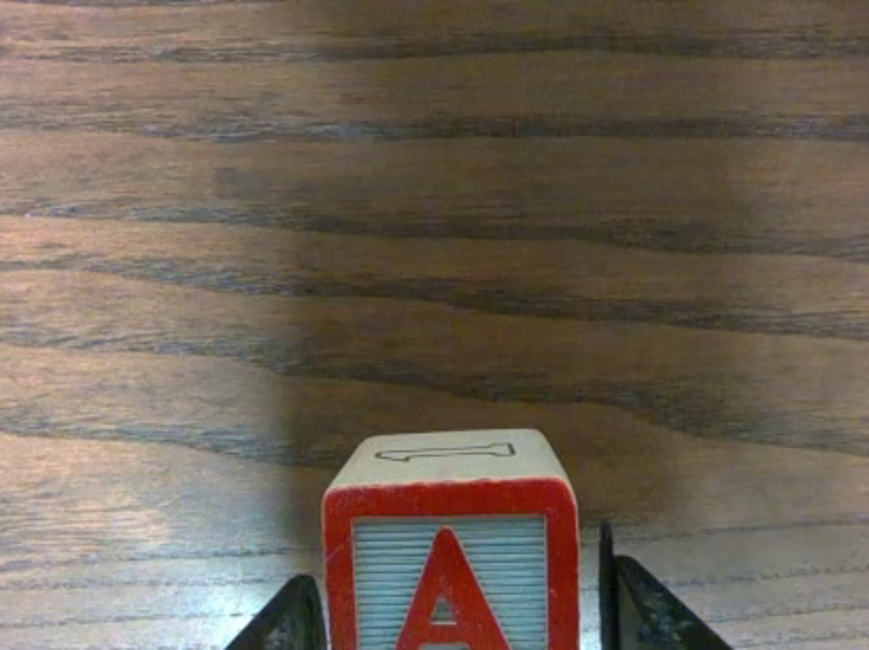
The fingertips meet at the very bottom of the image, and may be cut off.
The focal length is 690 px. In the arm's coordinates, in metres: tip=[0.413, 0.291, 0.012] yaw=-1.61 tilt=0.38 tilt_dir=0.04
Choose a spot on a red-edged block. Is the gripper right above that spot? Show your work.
Red-edged block: at (449, 502)
Spot straight below the gripper: (444, 632)
Error right in the picture ~ 0.001 m
Error up in the picture ~ 0.021 m
Picture right, in the arm's axes = (cos(yaw), sin(yaw)) = (cos(-1.61), sin(-1.61)) = (-0.039, -0.999)
Picture up, in the arm's axes = (-sin(yaw), cos(yaw)) = (0.999, -0.039)
Move = error right * picture right + error up * picture up = 0.001 * (-0.039, -0.999) + 0.021 * (0.999, -0.039) = (0.021, -0.002) m
New position = tip + move = (0.413, 0.291) + (0.021, -0.002) = (0.434, 0.289) m
Length of the move = sqrt(0.021**2 + (-0.002)**2) = 0.021 m
Lined up (within 0.02 m)? 0.021 >= 0.02, so no
